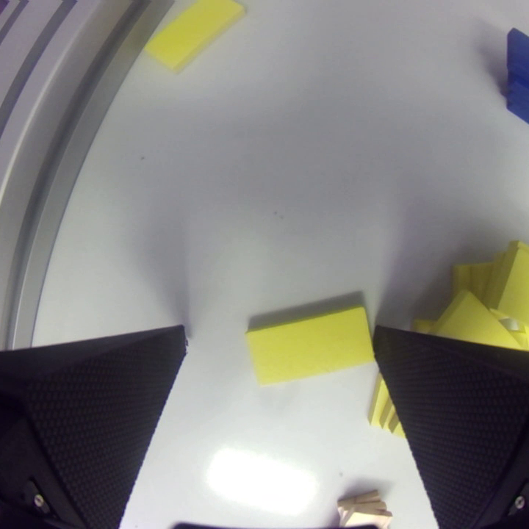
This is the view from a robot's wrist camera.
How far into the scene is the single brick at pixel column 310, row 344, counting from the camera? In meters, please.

0.112m

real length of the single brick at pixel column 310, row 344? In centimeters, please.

4.2cm

